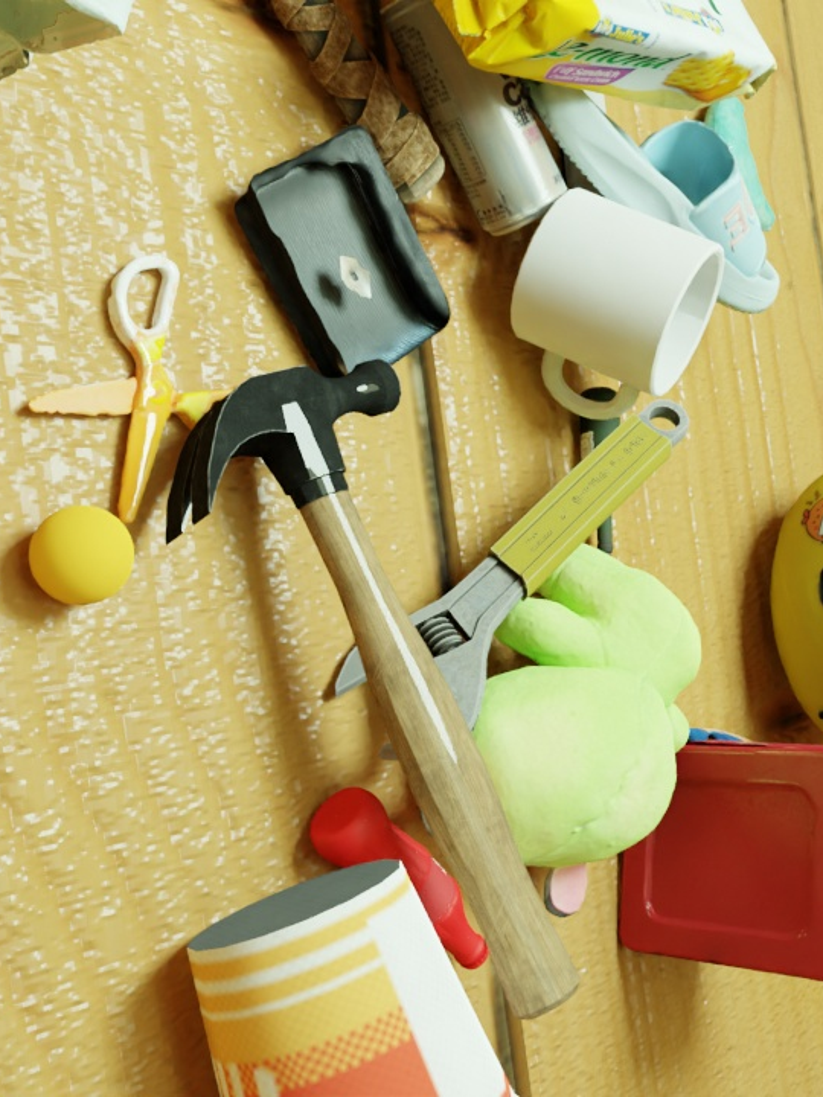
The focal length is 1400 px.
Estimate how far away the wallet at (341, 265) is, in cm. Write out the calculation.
Opposite edges: (293, 158), (394, 363)
Physical span: about 11.5 cm
Span in the image = sqrt((394 - 293)^2 + (363 - 158)^2) = 229 px
Distance from the camera = focal length * physical span / span in the image = 1400 * 11.5 / 229 = 70.3 cm
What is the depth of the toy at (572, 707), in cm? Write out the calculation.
Opposite edges: (634, 567), (546, 907)
Physical span: about 18.7 cm
Span in the image = sqrt((634 - 546)^2 + (907 - 567)^2) = 351 px
Distance from the camera = focal length * physical span / span in the image = 1400 * 18.7 / 351 = 74.6 cm
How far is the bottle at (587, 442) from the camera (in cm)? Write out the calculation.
Opposite edges: (599, 386), (599, 549)
Physical span: about 9.8 cm
Span in the image = 549 - 386 = 163 px
Distance from the camera = focal length * physical span / span in the image = 1400 * 9.8 / 163 = 84.2 cm
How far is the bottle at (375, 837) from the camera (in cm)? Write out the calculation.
Opposite edges: (311, 815), (488, 952)
Physical span: about 10.7 cm
Span in the image = sqrt((488 - 311)^2 + (952 - 815)^2) = 224 px
Distance from the camera = focal length * physical span / span in the image = 1400 * 10.7 / 224 = 66.9 cm
